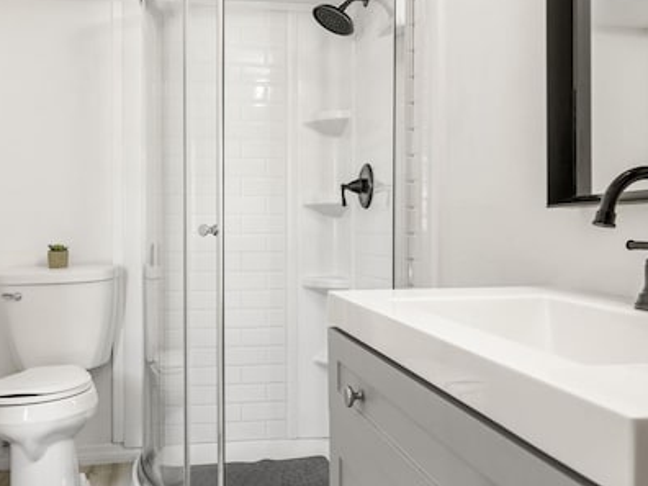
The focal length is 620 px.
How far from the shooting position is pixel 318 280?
1985mm

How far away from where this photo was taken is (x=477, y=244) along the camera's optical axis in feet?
5.39

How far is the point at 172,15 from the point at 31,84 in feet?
2.84

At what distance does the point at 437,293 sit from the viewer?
3.71 feet

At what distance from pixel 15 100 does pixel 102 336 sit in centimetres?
105

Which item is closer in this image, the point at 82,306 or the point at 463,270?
the point at 463,270

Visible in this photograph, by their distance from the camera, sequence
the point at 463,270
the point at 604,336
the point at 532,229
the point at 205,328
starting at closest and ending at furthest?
the point at 604,336, the point at 532,229, the point at 463,270, the point at 205,328

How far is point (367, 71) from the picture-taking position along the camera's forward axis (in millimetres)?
1927

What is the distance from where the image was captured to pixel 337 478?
1.12 meters

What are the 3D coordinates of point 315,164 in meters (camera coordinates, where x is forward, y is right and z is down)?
(1.95, -0.03, -0.25)

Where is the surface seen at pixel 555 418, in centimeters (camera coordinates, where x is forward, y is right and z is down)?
(50, 18, 13)

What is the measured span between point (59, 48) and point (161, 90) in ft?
2.47

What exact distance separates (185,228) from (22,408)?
773mm

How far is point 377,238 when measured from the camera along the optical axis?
1955 mm

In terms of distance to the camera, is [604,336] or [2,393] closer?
[604,336]

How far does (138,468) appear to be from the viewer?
2291 millimetres

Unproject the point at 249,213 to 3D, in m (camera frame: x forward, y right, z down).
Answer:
(1.96, -0.24, -0.09)

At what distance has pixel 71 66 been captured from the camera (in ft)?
8.30

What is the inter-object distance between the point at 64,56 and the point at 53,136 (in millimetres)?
341

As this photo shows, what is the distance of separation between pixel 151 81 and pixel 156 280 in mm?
712

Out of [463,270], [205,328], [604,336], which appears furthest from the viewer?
[205,328]

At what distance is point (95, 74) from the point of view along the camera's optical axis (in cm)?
255

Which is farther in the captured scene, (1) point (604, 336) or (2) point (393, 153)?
(2) point (393, 153)
